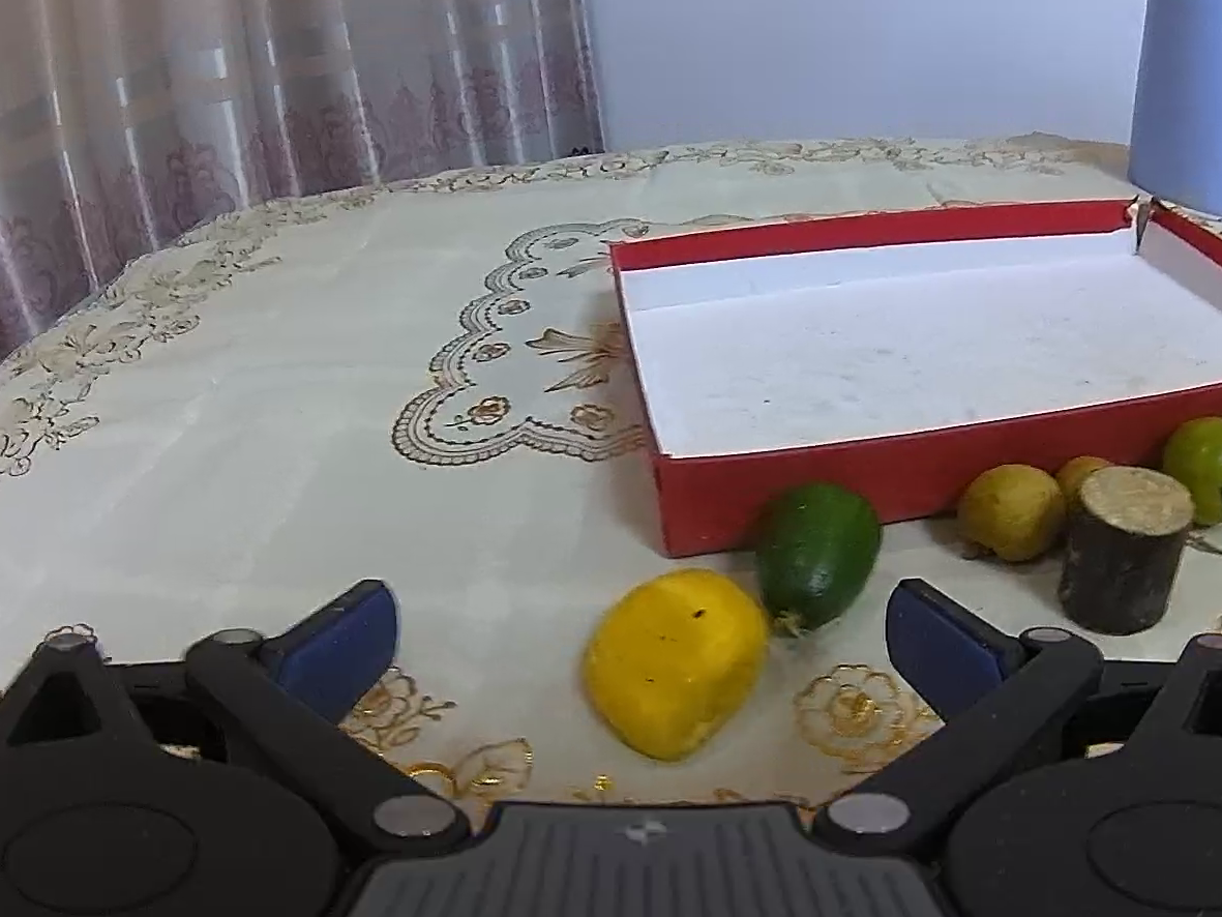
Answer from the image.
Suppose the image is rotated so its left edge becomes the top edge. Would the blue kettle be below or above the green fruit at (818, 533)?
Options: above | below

below

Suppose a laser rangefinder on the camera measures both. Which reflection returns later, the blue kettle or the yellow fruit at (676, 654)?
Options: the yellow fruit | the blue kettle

the blue kettle

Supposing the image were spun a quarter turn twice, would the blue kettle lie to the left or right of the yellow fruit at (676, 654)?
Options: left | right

left

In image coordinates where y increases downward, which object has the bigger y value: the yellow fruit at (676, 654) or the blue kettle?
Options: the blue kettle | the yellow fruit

the yellow fruit

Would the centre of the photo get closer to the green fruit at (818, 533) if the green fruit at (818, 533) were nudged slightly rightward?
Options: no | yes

no

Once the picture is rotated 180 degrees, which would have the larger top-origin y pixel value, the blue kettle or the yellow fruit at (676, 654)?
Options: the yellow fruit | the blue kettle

the blue kettle

